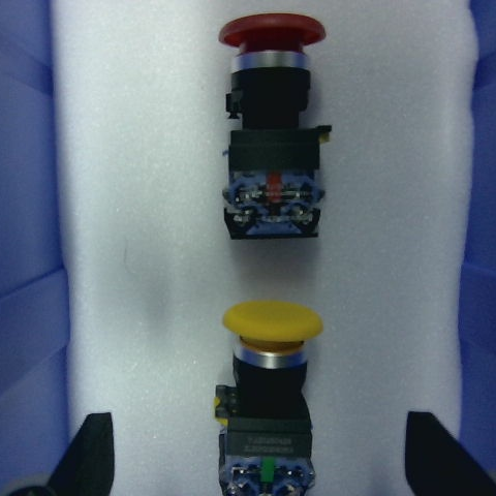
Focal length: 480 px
Q1. Lateral offset, tool tip to the yellow button at (273, 320), in inches?
A1. 0.2 inches to the right

Q2. Measured only along the gripper's pointing direction, how far away from the fingertips is the yellow button at (273, 320), in inches?
A2. approx. 1.3 inches

